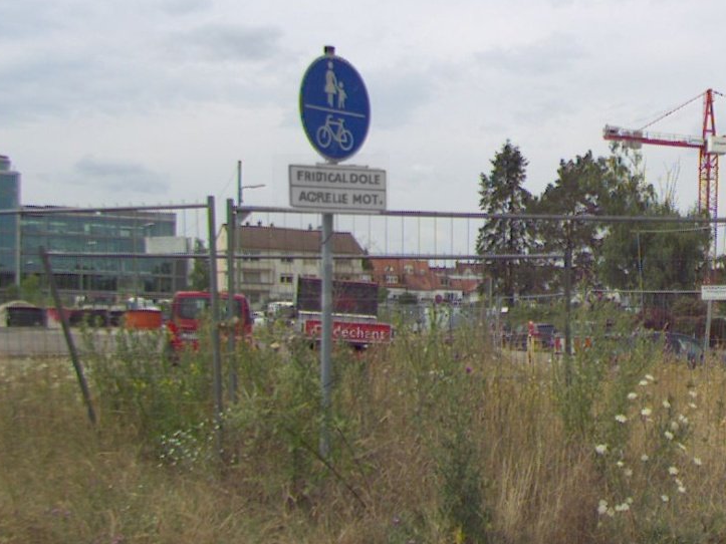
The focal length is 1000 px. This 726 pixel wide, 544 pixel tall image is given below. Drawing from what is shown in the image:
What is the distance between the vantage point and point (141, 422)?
7606mm

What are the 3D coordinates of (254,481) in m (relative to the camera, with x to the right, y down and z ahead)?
(-0.61, 1.17, 5.98)

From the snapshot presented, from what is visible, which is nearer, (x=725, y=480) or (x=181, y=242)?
(x=725, y=480)

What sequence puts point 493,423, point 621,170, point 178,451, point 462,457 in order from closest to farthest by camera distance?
1. point 462,457
2. point 493,423
3. point 178,451
4. point 621,170

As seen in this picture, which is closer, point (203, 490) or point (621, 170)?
point (203, 490)

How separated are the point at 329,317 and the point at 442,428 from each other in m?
17.3

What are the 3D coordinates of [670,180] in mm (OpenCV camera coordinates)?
(20790, -6150, 65732)

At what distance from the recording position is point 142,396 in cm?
683

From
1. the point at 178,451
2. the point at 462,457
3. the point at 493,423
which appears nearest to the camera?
the point at 462,457

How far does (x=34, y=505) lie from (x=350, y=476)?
176 cm

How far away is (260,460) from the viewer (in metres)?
5.16

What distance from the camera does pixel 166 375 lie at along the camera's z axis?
6.82 m

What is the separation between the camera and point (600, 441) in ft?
19.2

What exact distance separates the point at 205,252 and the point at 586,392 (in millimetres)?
2598

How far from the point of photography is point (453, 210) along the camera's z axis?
246 inches

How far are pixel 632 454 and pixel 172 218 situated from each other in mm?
3182

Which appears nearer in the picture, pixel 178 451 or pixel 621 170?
pixel 178 451

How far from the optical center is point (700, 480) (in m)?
6.14

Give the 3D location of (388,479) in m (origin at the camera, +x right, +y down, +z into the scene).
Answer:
(0.16, 1.15, 5.79)

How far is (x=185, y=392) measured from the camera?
6893mm

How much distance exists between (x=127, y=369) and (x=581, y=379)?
3.70 m

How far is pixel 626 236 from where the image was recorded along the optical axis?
63.5 m

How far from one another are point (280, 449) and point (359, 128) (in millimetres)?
1984
